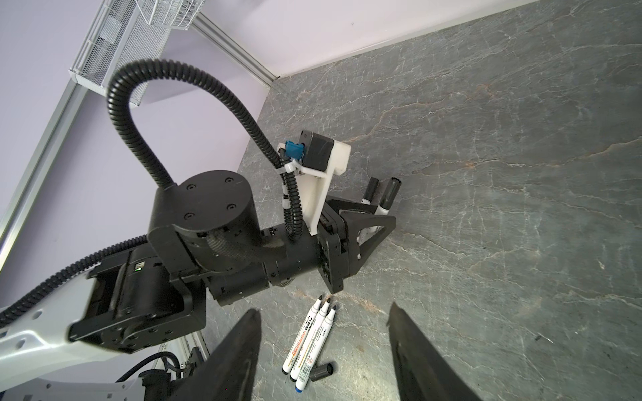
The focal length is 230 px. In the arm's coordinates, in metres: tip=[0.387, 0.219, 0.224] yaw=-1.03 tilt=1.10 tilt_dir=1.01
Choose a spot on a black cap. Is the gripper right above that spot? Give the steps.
Black cap: pixel (322, 371)
Spot straight below the gripper: (454, 313)
Offset right in the picture ≈ -0.177 m
Offset up in the picture ≈ -0.065 m
Picture right, in the arm's axes = (cos(yaw), sin(yaw)) = (cos(-1.03), sin(-1.03)) = (0.515, -0.857)
Picture up, in the arm's axes = (-sin(yaw), cos(yaw)) = (0.857, 0.515)
Move = offset right · picture right + offset up · picture up = -0.177 · (0.515, -0.857) + (-0.065) · (0.857, 0.515) = (-0.147, 0.118) m
New position = tip + move = (0.387, 0.219) + (-0.147, 0.118) = (0.240, 0.337) m
Distance to move = √((-0.147)² + 0.118²) = 0.189 m
Lined up (within 0.02 m)? 0.189 ≥ 0.02, so no
